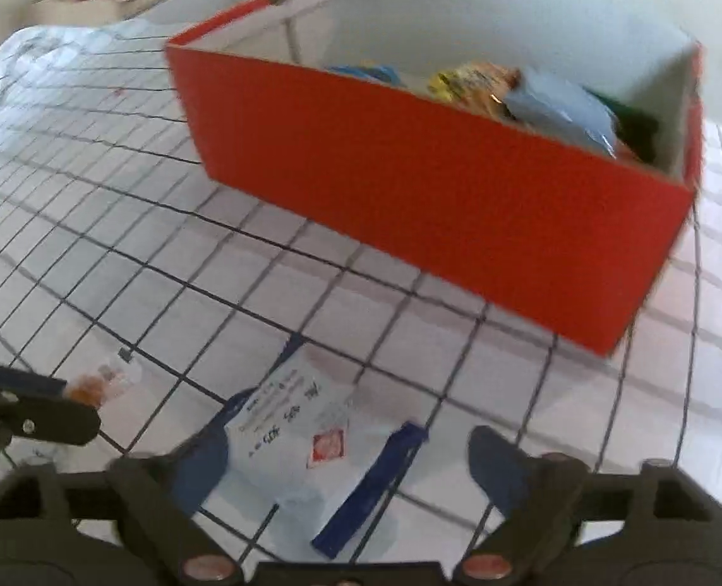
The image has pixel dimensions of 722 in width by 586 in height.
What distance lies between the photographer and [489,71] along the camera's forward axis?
25.2 centimetres

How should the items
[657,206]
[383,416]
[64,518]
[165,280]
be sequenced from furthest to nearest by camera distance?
[165,280] → [383,416] → [657,206] → [64,518]

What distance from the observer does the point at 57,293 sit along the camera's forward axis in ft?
0.863

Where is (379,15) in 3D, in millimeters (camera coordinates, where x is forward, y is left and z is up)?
(363, -17, 246)

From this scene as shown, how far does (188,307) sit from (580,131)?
0.727 feet

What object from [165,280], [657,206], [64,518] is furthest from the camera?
[165,280]

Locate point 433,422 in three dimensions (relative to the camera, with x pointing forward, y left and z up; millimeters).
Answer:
(198, -31, -56)

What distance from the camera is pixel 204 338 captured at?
233 mm

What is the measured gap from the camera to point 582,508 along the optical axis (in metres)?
0.074

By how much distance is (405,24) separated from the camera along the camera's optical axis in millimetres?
358

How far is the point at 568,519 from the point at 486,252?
0.498 ft

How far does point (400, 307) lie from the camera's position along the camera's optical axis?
0.237 metres

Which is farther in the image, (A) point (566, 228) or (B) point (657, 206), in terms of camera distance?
(A) point (566, 228)

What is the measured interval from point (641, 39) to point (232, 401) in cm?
34.8

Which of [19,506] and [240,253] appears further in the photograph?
[240,253]

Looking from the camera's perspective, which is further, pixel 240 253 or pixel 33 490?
pixel 240 253

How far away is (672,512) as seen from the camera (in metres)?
0.067

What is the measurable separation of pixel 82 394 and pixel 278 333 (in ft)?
0.331

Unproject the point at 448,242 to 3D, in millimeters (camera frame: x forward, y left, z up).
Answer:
(219, -41, 24)

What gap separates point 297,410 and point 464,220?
108 millimetres

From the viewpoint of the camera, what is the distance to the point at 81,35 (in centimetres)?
60.5

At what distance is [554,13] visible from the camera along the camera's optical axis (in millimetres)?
281

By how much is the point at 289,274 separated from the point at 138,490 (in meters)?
0.191
